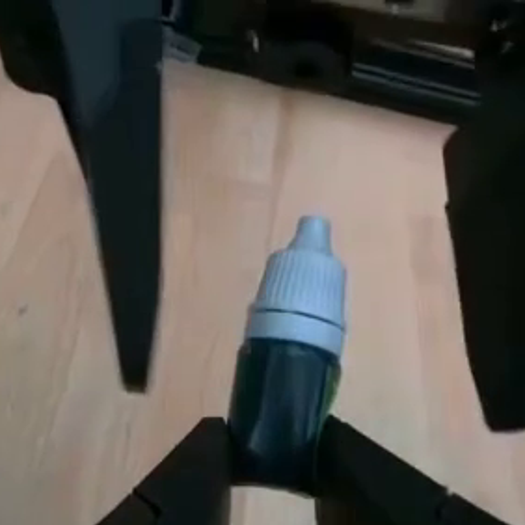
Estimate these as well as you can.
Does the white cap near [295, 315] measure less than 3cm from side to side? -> Yes.
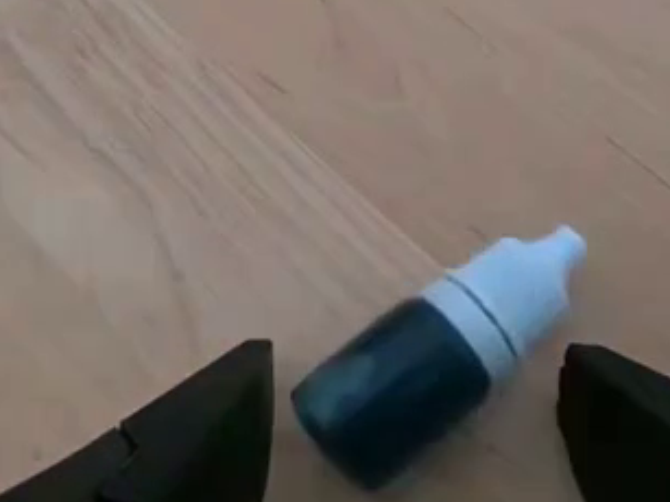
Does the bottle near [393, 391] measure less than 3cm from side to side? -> Yes.
